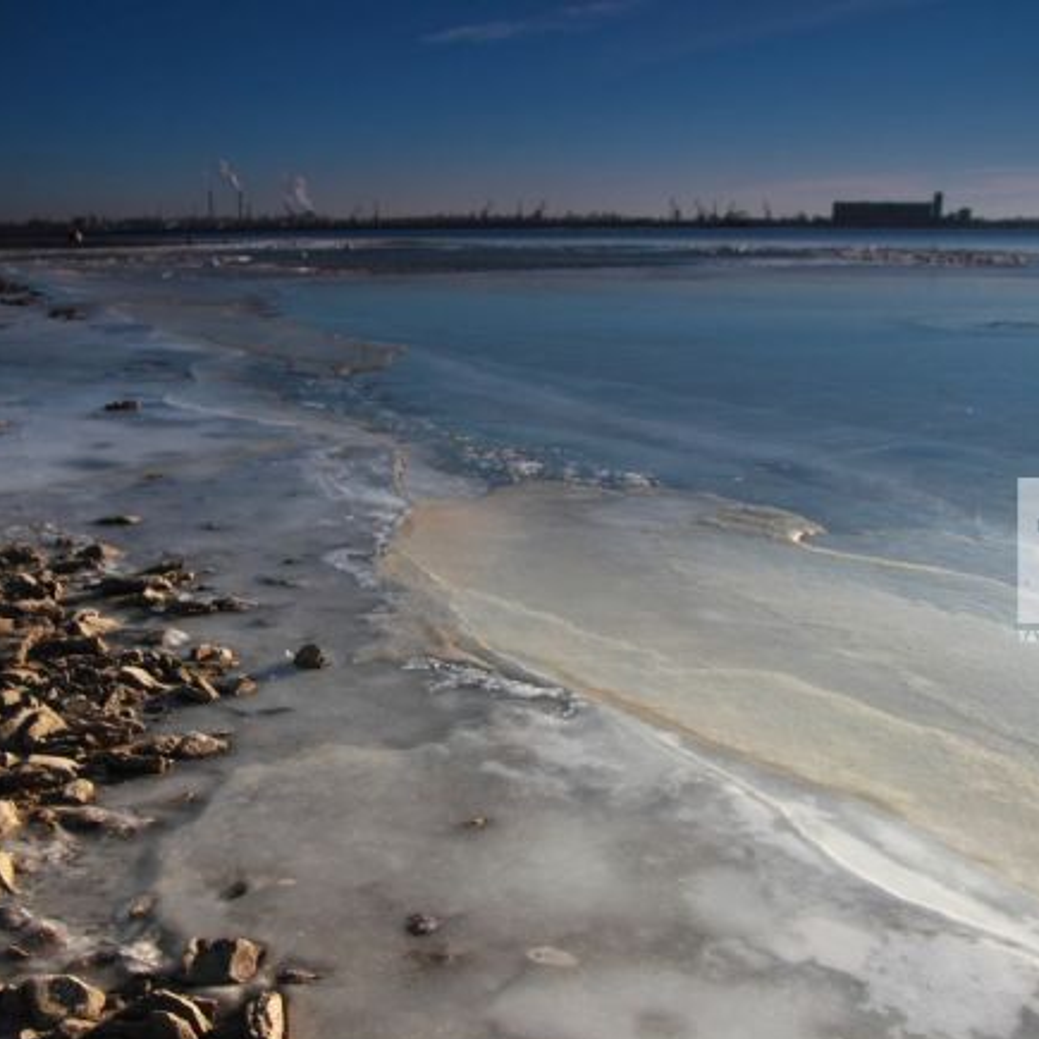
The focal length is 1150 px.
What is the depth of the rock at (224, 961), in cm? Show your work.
Edges: (182, 963), (265, 960)
Real size ≈ 19.7 cm
Apparent size = sqrt((265 - 182)^2 + (963 - 960)^2) = 83 px
Depth = focal length * real size / apparent size = 1150 * 19.7 / 83 = 273.0 cm
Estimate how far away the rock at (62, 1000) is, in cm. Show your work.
Edges: (22, 1003), (105, 994)
Real size ≈ 18.8 cm
Apparent size = sqrt((105 - 22)^2 + (1003 - 994)^2) = 83 px
Depth = focal length * real size / apparent size = 1150 * 18.8 / 83 = 260.5 cm
